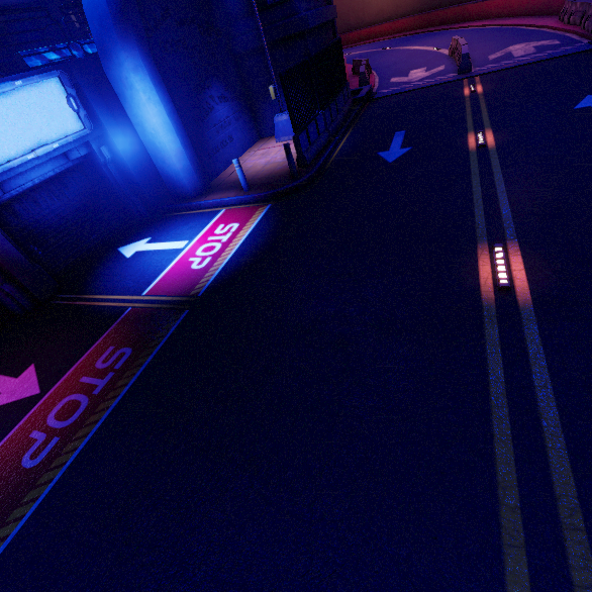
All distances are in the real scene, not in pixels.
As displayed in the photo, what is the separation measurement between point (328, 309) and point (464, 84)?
49.1ft

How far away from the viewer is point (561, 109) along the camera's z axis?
32.0 ft

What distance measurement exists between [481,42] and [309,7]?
47.0ft

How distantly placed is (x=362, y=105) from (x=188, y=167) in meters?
9.95

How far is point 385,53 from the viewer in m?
29.5

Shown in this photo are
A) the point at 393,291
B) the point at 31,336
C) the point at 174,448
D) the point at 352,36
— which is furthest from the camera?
the point at 352,36

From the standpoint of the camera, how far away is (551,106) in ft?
33.3

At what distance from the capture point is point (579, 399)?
3573 mm

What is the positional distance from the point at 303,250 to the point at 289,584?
19.8ft

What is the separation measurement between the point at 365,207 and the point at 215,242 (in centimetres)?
423

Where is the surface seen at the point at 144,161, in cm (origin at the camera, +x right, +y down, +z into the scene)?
(-575, -512, 1260)

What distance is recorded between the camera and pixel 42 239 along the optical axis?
10.0m

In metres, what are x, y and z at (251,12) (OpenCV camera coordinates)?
(-1.83, -11.59, 13.65)

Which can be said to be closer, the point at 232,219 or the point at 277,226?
the point at 277,226

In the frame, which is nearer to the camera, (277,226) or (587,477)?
(587,477)

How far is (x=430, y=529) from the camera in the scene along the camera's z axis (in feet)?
10.0

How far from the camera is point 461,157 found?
916 centimetres

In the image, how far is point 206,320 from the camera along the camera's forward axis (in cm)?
661

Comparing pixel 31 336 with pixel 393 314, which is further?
pixel 31 336

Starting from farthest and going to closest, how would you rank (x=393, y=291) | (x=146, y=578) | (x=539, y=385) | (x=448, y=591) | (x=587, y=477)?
(x=393, y=291), (x=539, y=385), (x=146, y=578), (x=587, y=477), (x=448, y=591)

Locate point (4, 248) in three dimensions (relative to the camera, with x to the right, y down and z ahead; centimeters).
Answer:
(-742, -120, 842)

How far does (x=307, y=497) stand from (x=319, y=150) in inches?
464

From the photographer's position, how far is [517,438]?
136 inches
